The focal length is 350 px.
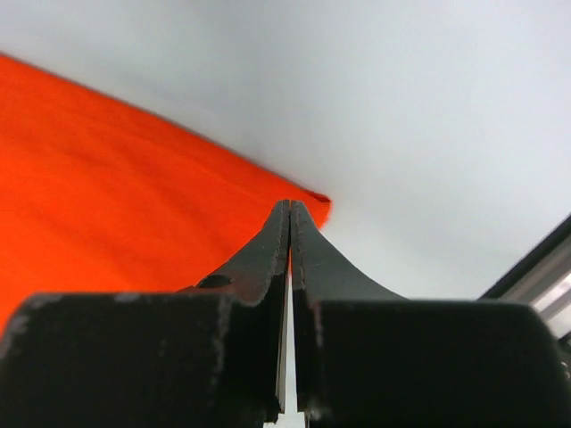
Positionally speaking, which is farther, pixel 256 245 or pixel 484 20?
pixel 484 20

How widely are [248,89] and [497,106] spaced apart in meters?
0.124

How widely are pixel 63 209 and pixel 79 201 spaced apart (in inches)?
0.50

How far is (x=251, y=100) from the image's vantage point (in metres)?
0.179

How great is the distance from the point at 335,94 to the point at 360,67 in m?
0.017

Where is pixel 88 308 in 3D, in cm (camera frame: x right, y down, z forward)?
(-2.3, 1.1, 4.0)

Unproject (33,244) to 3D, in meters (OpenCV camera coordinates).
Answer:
(-0.168, 0.019, 0.226)

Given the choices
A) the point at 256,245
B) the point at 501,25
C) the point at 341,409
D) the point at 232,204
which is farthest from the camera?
the point at 232,204

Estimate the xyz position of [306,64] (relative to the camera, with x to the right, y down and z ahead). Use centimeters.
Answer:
(0.8, -7.5, 17.1)

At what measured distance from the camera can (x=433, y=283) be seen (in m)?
0.208

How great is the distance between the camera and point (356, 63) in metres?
0.168

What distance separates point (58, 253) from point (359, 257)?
19.4 cm

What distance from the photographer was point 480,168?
18.1 cm

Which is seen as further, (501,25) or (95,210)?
(95,210)

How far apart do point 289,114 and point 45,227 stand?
0.560 feet

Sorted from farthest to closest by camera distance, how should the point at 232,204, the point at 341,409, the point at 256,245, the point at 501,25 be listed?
the point at 232,204, the point at 501,25, the point at 256,245, the point at 341,409

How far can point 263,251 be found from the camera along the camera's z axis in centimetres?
9.5

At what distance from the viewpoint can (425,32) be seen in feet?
0.527

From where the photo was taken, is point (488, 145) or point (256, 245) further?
point (488, 145)

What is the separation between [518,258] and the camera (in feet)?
0.645

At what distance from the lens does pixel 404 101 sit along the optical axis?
173mm

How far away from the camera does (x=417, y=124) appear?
17.6 centimetres

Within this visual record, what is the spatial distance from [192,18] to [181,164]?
0.075m
